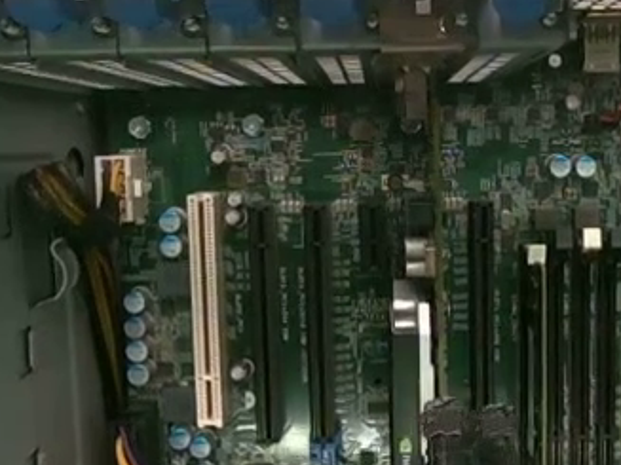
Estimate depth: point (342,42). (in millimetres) 171 mm
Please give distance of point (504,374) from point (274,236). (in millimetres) 102 mm
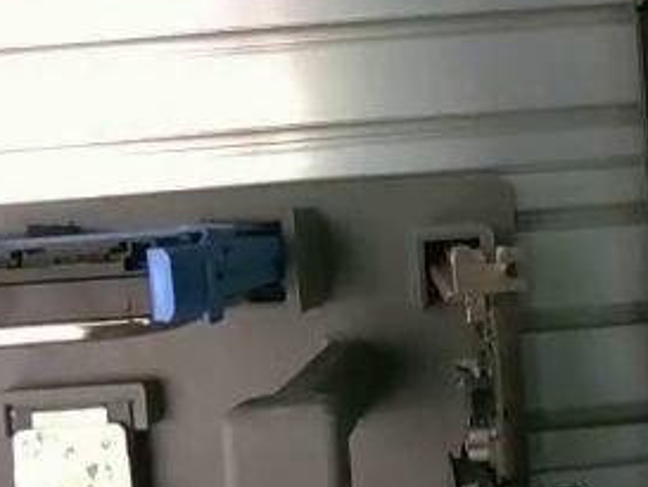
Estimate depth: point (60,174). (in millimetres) 389 mm
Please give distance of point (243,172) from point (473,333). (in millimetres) 111 mm
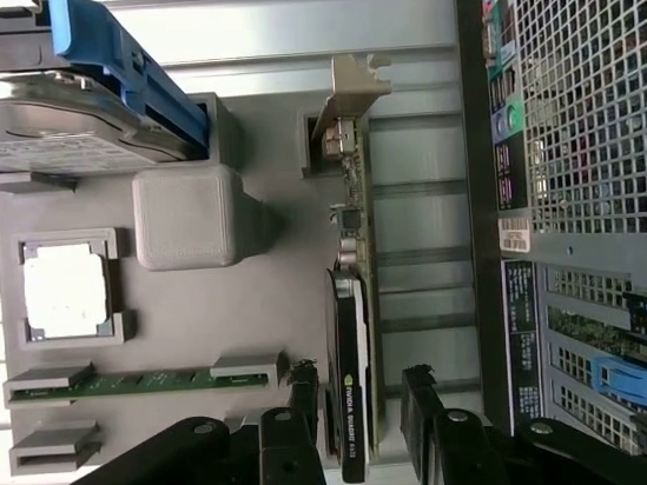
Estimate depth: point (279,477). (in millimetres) 80 mm
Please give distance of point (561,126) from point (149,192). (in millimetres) 156 mm
